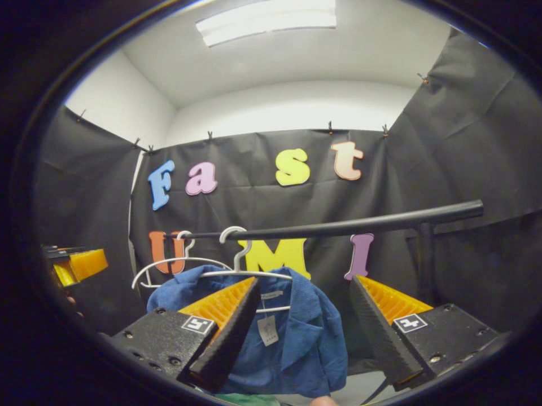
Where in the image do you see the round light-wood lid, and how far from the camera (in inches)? I don't see a round light-wood lid.
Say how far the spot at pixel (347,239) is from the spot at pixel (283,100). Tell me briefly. Around 68 inches.
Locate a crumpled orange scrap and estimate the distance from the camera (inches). I don't see a crumpled orange scrap.
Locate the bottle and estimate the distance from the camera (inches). I can't see the bottle here.
